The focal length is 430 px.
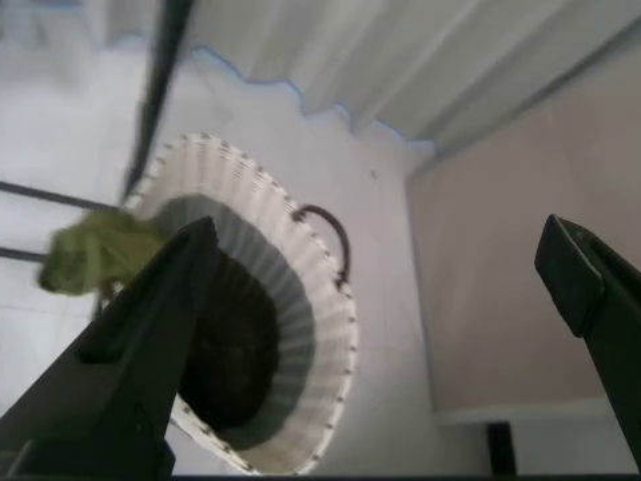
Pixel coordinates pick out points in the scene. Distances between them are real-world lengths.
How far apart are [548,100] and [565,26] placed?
0.205 meters

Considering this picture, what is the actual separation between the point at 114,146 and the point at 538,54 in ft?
3.814

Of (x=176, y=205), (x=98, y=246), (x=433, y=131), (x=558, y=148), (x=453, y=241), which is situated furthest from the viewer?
(x=433, y=131)

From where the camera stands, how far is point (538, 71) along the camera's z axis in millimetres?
1217

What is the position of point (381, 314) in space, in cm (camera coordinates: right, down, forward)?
(18.2, 21.8, 127.3)

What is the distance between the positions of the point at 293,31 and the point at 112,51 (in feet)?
1.587

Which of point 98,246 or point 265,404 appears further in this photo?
point 265,404

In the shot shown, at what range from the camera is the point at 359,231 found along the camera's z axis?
135.8 centimetres

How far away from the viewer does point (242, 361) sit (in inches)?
39.64

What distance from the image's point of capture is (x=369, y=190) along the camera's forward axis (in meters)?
1.448

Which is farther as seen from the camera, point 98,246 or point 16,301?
point 16,301

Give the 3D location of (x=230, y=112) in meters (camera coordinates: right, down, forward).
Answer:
(-0.263, -0.376, 1.286)

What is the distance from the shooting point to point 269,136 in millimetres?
1321

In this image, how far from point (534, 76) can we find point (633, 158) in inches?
18.24

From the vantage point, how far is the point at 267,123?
133.8cm

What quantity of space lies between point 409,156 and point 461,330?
703 millimetres

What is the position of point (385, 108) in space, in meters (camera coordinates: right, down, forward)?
(0.218, -0.440, 1.431)

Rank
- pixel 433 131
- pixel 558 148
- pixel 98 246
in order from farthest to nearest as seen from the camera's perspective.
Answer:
pixel 433 131, pixel 558 148, pixel 98 246

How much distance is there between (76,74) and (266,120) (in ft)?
1.656

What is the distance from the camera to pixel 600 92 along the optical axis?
977 millimetres

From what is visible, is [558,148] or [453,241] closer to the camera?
[558,148]

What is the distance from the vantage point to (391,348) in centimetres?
124.5

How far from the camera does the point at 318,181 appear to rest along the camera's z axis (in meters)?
1.356
